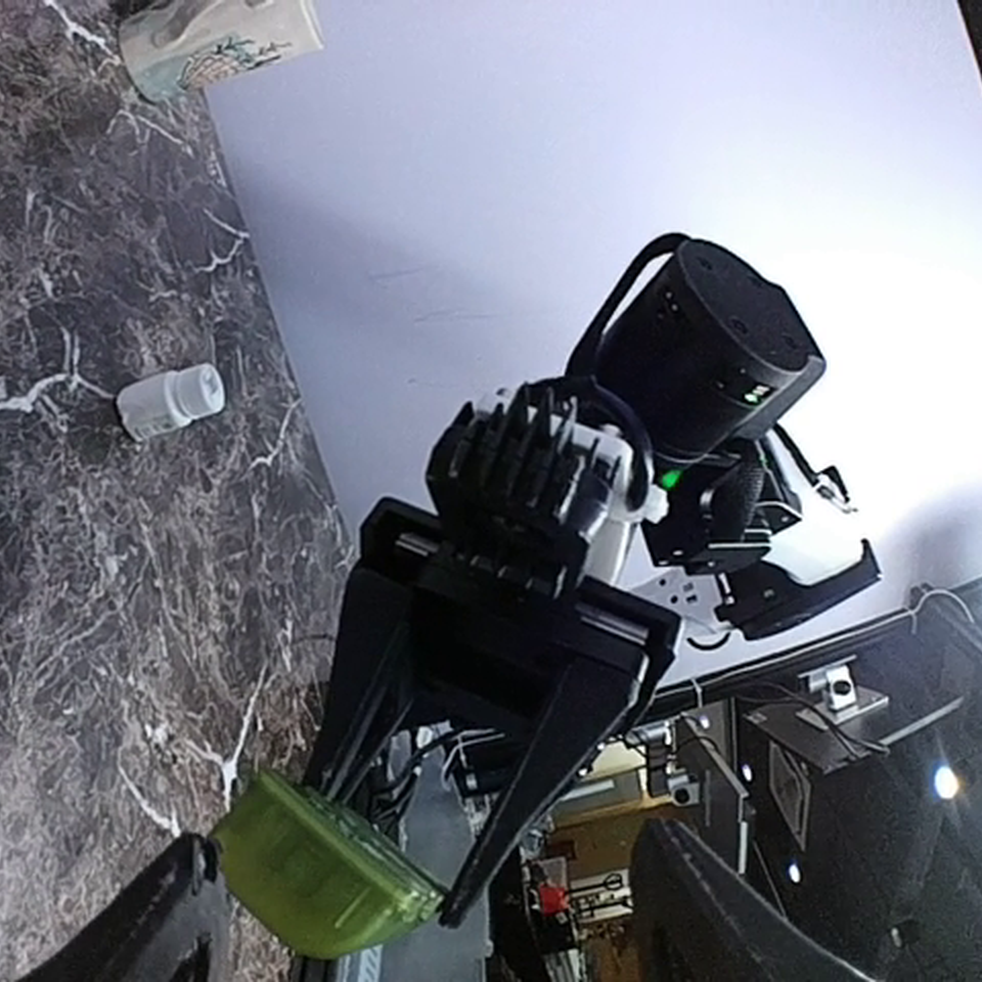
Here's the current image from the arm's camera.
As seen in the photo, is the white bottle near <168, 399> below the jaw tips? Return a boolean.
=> False.
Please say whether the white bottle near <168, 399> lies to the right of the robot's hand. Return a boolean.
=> False
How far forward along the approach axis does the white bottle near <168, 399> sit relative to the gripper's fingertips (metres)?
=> 0.258m.
